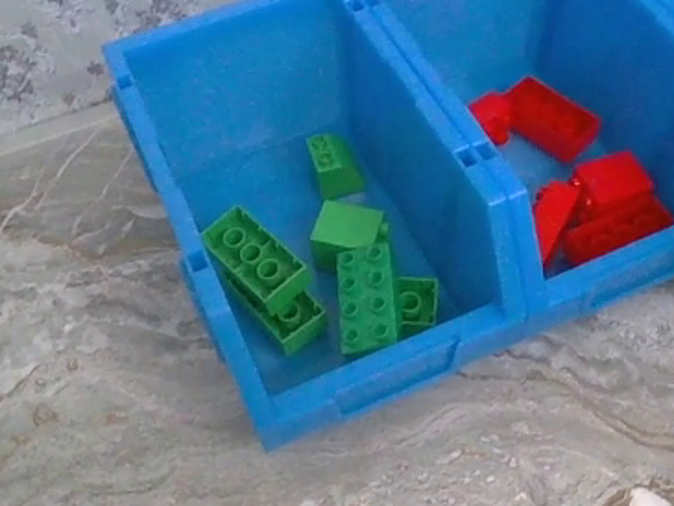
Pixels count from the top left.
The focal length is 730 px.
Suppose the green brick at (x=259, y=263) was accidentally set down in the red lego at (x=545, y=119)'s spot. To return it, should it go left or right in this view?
Left.
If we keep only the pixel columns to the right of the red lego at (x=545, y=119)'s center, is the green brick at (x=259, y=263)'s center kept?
No.
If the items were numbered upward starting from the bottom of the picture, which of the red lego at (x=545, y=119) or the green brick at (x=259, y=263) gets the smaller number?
The green brick.
